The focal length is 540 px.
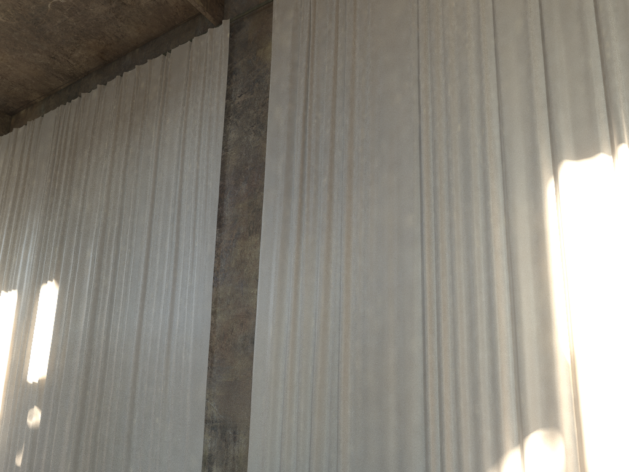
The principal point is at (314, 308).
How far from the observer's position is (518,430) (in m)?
5.65

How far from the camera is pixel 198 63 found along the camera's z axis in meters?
9.85

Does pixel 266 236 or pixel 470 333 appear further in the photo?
pixel 266 236

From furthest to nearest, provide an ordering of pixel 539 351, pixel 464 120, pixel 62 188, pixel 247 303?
pixel 62 188
pixel 247 303
pixel 464 120
pixel 539 351

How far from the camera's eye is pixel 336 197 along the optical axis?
7.54m

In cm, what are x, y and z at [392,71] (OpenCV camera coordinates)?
(108, -327, 743)

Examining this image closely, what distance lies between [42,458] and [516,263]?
8853mm

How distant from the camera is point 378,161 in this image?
7.25 metres

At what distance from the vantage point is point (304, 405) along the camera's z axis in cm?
705

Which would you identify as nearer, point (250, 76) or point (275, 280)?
point (275, 280)

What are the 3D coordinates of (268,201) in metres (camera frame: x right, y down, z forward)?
(-0.69, -1.63, 8.17)

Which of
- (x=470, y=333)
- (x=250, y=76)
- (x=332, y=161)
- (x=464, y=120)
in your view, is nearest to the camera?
(x=470, y=333)

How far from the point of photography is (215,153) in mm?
9075

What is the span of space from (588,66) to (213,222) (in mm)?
5593

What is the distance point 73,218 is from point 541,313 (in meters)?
9.24

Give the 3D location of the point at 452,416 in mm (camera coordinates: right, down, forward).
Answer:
(1537, 1202, 6015)

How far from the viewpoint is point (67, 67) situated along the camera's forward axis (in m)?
12.0

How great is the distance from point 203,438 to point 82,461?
276 cm

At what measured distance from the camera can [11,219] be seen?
1247cm

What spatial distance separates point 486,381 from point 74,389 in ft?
24.2

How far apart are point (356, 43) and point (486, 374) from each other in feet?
17.0

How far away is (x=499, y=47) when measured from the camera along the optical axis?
21.7ft

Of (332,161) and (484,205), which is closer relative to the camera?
(484,205)
